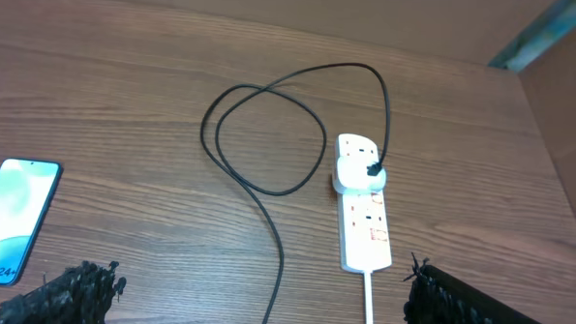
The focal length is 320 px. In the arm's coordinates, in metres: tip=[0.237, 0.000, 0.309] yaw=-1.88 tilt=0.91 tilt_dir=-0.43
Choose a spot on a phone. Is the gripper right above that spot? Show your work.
Phone: at (0, 236)
Where the gripper would land: (223, 313)
Error right in the picture ≈ -0.275 m
Error up in the picture ≈ 0.081 m
Picture right, in the arm's axes = (cos(yaw), sin(yaw)) = (cos(-1.88), sin(-1.88)) = (-0.304, -0.953)
Picture up, in the arm's axes = (-sin(yaw), cos(yaw)) = (0.953, -0.304)
Move = error right * picture right + error up * picture up = -0.275 * (-0.304, -0.953) + 0.081 * (0.953, -0.304) = (0.161, 0.237) m
New position = tip + move = (0.237, 0.000) + (0.161, 0.237) = (0.398, 0.237) m
Length of the move = sqrt(0.161^2 + 0.237^2) = 0.287 m
Lined up (within 0.02 m)? 0.287 >= 0.02, so no
